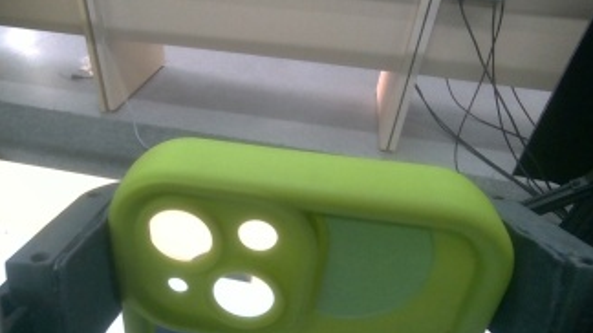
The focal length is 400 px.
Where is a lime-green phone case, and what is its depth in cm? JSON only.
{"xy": [313, 264], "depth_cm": 7.7}
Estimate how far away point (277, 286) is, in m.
0.079
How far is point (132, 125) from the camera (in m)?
1.661
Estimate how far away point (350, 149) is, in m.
1.588
